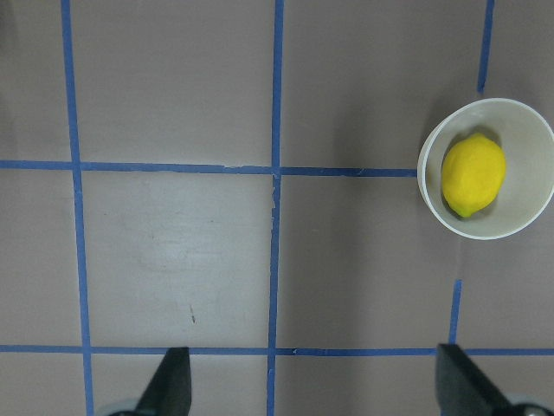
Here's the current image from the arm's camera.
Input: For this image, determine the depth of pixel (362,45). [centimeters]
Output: About 46.3 cm from the camera.
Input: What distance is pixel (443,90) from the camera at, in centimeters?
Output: Pixel (443,90) sits about 47.7 cm away.
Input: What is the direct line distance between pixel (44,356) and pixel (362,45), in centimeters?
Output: About 55.3 cm.
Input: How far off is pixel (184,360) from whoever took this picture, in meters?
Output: Close to 0.138 m.
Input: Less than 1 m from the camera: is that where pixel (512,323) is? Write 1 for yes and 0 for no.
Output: 1
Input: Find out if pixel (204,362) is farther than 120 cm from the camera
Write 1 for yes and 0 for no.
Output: 0
